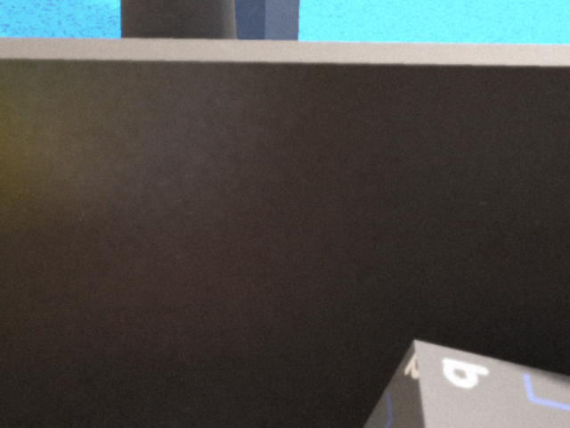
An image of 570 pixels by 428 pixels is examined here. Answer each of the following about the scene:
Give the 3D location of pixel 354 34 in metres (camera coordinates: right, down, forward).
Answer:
(0.119, -0.306, 1.986)

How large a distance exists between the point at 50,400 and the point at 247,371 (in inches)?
2.08

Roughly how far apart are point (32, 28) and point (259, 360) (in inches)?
69.73

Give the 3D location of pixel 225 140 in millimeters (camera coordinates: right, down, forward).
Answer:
(-13, -16, 254)

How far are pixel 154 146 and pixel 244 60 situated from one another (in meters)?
0.029

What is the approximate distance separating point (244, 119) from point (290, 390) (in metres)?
0.085

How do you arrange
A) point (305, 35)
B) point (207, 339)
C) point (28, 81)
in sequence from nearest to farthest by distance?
point (28, 81)
point (207, 339)
point (305, 35)

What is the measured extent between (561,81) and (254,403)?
11.9 cm

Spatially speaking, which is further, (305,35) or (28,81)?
(305,35)

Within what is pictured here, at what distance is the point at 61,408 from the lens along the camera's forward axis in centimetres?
30.7

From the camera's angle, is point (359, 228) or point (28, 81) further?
point (359, 228)

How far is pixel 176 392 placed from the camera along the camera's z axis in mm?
303

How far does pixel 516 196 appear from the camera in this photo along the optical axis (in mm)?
265

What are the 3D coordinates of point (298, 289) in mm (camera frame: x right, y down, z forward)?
(3, 18, 282)

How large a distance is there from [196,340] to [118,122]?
0.067 meters

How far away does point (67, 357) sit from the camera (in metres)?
0.295

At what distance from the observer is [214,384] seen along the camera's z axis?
0.302 meters

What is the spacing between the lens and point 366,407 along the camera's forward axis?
308 mm

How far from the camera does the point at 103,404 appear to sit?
0.306 m

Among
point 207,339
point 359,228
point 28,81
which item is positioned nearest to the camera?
point 28,81

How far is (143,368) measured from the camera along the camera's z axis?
29.8 centimetres

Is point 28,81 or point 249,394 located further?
point 249,394

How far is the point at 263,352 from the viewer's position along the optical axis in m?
0.295
